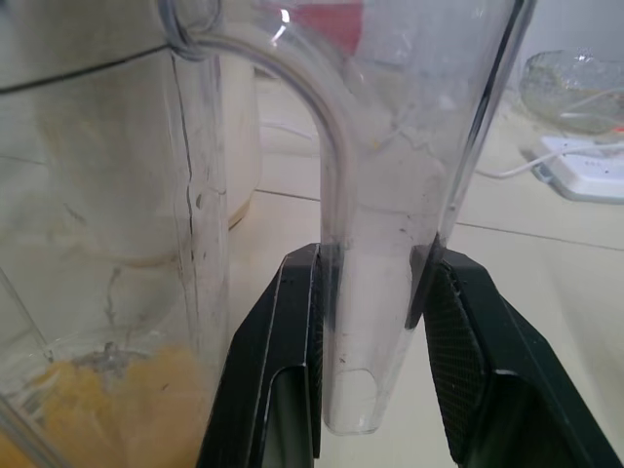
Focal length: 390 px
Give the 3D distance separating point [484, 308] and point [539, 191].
About 37.5 cm
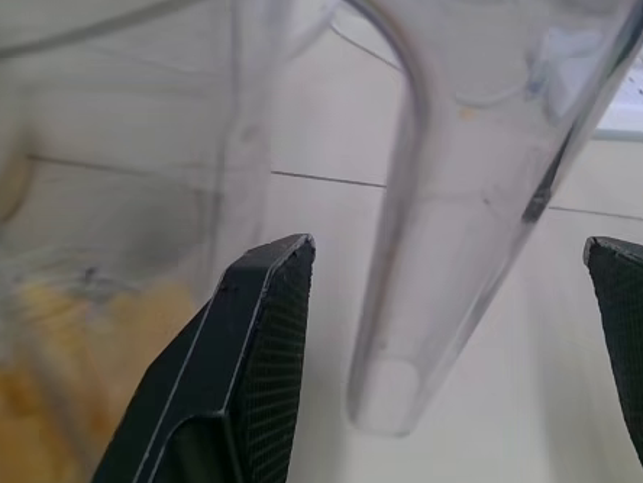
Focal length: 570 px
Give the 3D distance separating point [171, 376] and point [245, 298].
About 1.3 cm
